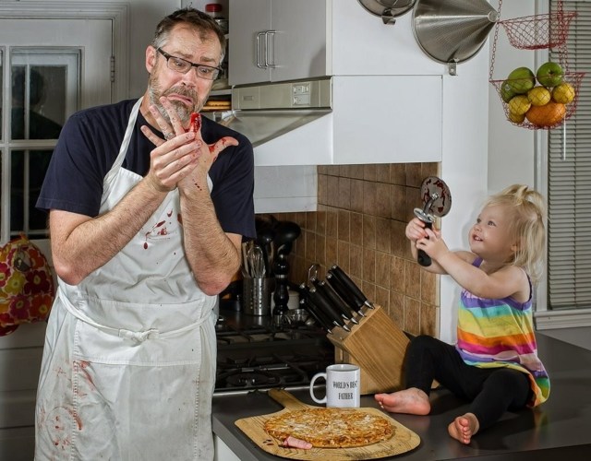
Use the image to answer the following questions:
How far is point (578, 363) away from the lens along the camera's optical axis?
2525 millimetres

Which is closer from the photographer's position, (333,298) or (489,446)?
(489,446)

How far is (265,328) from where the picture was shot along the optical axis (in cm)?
284

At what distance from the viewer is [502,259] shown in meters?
2.18

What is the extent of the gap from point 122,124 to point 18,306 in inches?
52.1

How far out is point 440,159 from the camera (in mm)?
2355

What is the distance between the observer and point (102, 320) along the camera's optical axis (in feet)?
6.83

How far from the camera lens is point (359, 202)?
9.47 feet

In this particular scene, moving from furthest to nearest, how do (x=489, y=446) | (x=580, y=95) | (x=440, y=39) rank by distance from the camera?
(x=580, y=95)
(x=440, y=39)
(x=489, y=446)

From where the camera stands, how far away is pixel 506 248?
2162 millimetres

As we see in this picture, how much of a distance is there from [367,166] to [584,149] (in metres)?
0.70

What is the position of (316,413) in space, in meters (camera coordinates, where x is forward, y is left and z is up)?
(2.10, -0.05, -0.42)

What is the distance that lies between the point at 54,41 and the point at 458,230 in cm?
172

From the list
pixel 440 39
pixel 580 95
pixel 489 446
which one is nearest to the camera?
pixel 489 446

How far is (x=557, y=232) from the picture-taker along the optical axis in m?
2.92

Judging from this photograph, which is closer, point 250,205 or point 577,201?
point 250,205

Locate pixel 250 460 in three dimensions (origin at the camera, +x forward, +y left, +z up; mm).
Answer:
(1881, 92, -474)

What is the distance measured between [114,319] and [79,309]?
89 mm

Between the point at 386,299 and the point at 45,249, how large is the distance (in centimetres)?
135

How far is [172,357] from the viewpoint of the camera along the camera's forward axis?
6.92 ft

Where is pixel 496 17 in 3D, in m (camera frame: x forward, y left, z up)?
(2.17, -0.48, 0.50)

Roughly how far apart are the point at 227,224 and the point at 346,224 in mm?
917

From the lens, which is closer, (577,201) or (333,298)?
(333,298)
